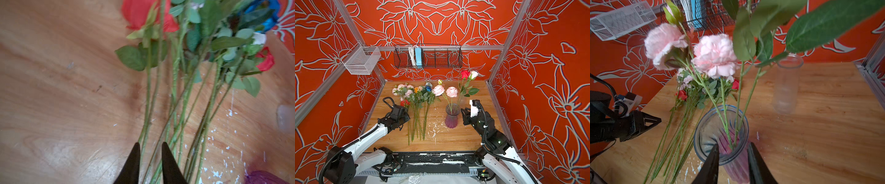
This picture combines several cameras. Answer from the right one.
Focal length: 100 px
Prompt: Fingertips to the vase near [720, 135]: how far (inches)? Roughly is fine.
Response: 6

